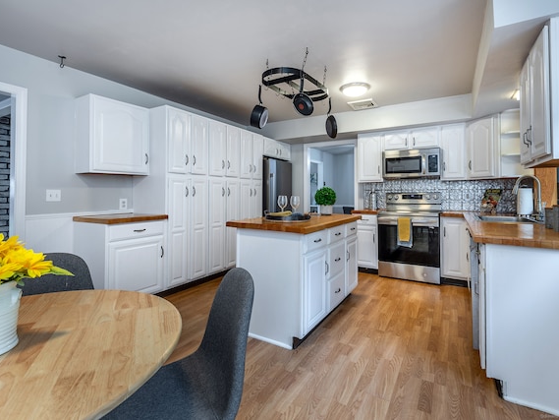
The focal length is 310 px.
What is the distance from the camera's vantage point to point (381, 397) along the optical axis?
5.58ft

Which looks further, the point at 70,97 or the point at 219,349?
the point at 70,97

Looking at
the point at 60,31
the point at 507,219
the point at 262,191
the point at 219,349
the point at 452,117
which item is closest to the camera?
the point at 219,349

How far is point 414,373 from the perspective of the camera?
1.93m

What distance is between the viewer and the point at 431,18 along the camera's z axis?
223 centimetres

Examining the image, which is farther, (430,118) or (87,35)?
(430,118)

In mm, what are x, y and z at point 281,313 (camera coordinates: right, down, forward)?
(14, 767, 2295)

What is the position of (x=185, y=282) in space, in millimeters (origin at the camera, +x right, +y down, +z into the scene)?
(-1113, 857, 3624)

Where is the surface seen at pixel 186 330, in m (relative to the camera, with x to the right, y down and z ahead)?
(-0.77, 0.99, 2.52)

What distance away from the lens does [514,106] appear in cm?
340

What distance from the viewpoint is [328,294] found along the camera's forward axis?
261cm

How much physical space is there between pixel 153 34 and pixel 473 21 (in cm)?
241

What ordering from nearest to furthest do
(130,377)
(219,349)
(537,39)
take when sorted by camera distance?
(130,377) < (219,349) < (537,39)

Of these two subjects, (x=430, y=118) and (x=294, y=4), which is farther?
(x=430, y=118)

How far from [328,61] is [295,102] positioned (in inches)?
26.9

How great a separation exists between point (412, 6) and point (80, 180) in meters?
3.30

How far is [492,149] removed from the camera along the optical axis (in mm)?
3715

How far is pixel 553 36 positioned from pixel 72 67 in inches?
150

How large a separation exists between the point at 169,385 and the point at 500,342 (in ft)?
5.45

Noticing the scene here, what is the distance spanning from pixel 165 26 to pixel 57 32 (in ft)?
2.88

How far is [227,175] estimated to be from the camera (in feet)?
13.6

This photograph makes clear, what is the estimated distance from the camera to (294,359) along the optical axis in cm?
210

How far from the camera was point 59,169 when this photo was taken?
9.73 ft
